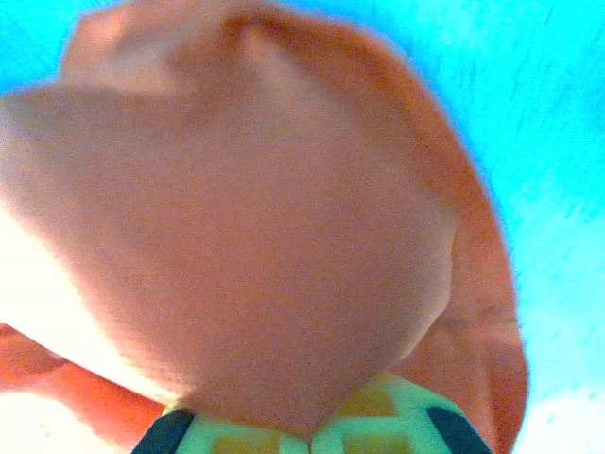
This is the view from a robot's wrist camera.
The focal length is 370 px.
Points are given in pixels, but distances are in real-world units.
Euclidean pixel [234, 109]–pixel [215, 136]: 1.8 cm.
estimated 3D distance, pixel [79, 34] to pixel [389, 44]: 16.8 cm.
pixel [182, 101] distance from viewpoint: 18.3 cm.
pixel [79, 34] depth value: 20.1 cm.
